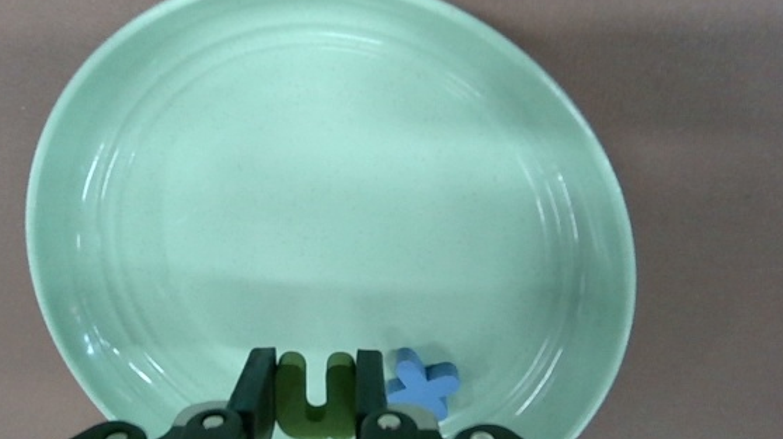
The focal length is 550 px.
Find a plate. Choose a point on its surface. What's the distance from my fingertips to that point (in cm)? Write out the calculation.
Where the fingertips would meet: at (314, 400), depth ≈ 16.4 cm
Plate: at (317, 161), depth ≈ 18.6 cm
Ahead = object depth − fingertip depth = 18.6 − 16.4 = 2.2 cm
Right of the fingertips ≈ 0.0 cm
Down from the fingertips ≈ -7.4 cm
Straight-line distance = √(ahead² + right² + down²) = √(2.2² + 0.0² + (-7.4)²) = 7.7 cm
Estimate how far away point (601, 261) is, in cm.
16.4
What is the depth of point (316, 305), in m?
0.205
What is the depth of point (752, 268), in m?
0.181
